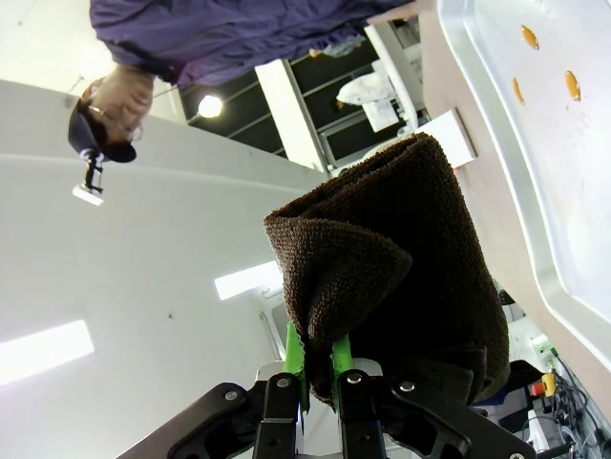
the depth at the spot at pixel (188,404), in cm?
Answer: 208.2
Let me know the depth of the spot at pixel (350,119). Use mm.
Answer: 6328
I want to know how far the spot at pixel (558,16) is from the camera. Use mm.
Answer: 140
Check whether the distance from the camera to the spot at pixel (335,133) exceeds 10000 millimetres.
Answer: Nope
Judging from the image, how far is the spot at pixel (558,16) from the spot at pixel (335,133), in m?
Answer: 6.652
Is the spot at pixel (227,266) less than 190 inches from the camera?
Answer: Yep
